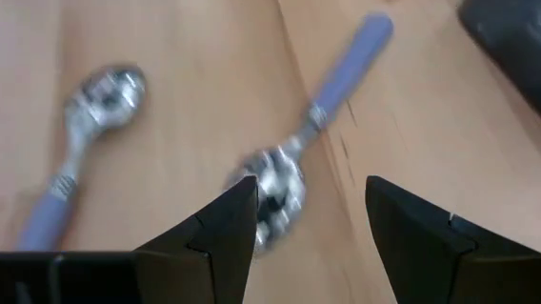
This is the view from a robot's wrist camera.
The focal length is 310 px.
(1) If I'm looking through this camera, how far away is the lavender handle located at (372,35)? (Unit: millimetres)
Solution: 188 mm
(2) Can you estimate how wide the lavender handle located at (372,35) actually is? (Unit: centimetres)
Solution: 1.6 cm
